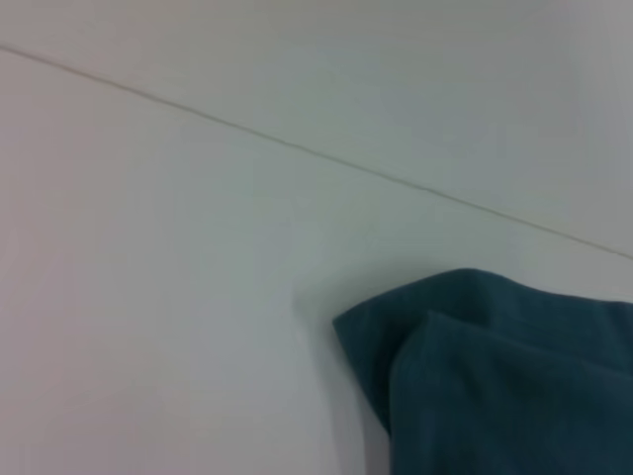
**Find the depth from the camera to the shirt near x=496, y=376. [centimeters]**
23.5 centimeters or so.

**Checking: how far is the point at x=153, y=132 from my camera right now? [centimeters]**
Maybe 26.5 centimeters.

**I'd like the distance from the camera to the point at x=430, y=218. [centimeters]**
Its depth is about 30.4 centimeters.

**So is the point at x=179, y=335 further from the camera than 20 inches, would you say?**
no

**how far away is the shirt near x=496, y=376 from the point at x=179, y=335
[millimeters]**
122 millimeters

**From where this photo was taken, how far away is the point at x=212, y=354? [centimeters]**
About 21.2 centimeters from the camera.

